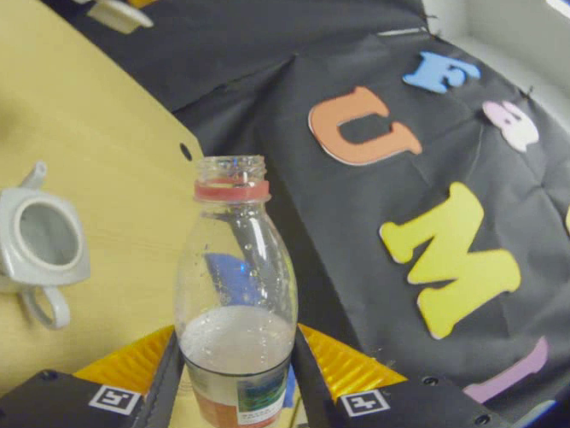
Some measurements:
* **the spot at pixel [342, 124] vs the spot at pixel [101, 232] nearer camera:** the spot at pixel [101, 232]
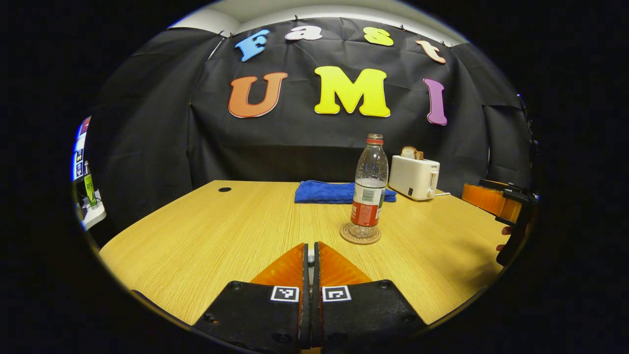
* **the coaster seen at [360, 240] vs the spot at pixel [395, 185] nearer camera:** the coaster seen at [360, 240]
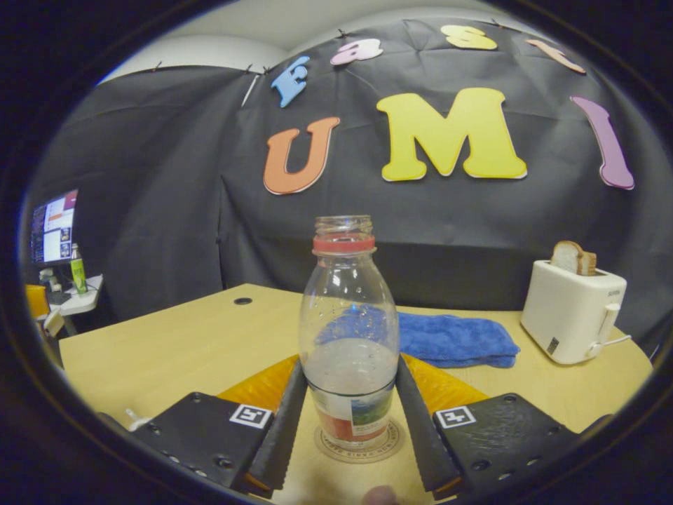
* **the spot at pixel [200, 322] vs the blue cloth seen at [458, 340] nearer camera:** the blue cloth seen at [458, 340]
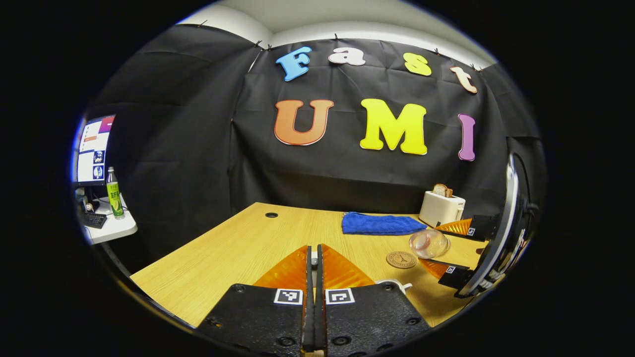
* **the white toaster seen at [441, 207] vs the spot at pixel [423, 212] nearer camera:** the white toaster seen at [441, 207]
